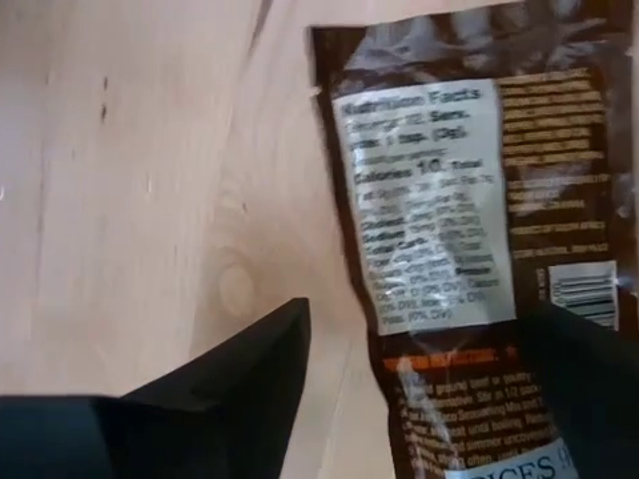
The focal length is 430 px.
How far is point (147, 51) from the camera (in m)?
0.111
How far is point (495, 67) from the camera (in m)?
0.105
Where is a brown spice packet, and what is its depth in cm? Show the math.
Pixel: (475, 97)
Edges: (345, 242), (634, 238)
Apparent size = sqrt((634 - 345)**2 + (242 - 238)**2) = 289 px
Physical size ~ 7.5 cm
Depth = focal length * physical size / apparent size = 430 * 7.5 / 289 = 11.2 cm
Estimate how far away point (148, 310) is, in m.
0.125
